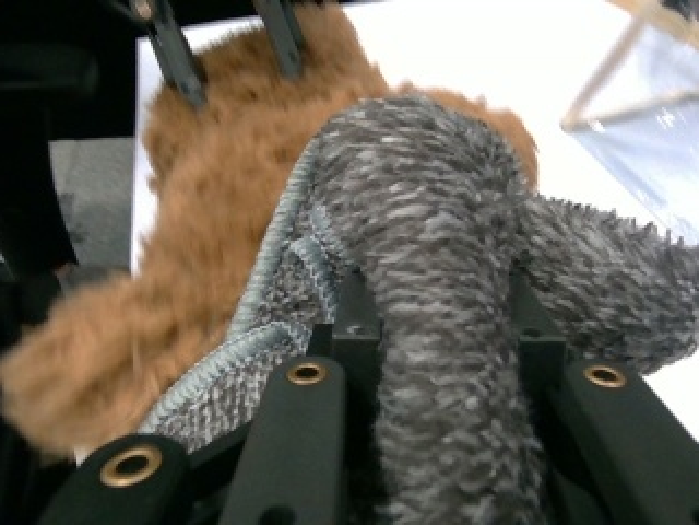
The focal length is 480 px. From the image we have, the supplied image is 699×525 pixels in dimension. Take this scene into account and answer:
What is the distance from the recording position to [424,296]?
0.075 m

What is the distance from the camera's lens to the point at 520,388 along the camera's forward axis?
0.071 m

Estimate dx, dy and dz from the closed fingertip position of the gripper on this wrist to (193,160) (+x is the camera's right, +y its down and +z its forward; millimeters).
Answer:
(-76, -46, 76)

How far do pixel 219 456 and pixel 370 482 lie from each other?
0.83 inches

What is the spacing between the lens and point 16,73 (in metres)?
0.400

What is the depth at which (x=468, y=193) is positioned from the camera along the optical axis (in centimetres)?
8.7

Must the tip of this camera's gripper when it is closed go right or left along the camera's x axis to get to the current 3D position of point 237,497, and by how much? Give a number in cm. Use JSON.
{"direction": "left", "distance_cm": 2.8}

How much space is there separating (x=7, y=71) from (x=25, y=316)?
0.665ft

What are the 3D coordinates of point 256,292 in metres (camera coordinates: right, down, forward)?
(-0.020, 0.007, 0.108)

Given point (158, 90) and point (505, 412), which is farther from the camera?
point (158, 90)

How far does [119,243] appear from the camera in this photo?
1.317m

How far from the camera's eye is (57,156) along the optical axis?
163.8 centimetres

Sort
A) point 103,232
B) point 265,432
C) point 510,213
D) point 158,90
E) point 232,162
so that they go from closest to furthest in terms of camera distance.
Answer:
point 265,432 → point 510,213 → point 232,162 → point 158,90 → point 103,232

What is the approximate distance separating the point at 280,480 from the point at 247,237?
126 millimetres

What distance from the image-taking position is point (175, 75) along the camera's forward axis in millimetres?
206

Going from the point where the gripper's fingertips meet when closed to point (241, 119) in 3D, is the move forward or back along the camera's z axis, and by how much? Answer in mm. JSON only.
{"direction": "forward", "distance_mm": 88}

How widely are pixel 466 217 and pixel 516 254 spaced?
1.9cm

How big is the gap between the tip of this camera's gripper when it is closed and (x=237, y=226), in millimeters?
83

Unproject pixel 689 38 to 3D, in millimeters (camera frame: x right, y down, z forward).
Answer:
(326, -215, 431)

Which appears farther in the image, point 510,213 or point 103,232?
point 103,232

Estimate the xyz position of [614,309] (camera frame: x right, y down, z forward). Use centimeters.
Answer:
(5.1, 0.9, 8.8)

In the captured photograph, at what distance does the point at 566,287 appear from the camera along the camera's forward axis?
3.59 inches

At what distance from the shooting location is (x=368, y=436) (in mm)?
69

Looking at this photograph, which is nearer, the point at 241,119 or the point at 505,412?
the point at 505,412

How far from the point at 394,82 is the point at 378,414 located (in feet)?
1.305

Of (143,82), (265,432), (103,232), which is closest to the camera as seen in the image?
(265,432)

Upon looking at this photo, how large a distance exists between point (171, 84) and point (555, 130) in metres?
0.275
